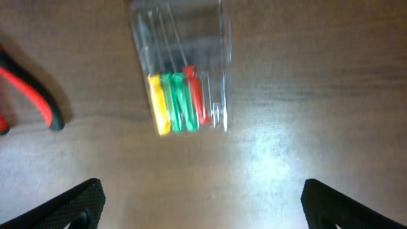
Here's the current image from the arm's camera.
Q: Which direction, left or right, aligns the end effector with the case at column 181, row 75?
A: left
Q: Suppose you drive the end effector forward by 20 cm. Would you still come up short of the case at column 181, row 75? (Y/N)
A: N
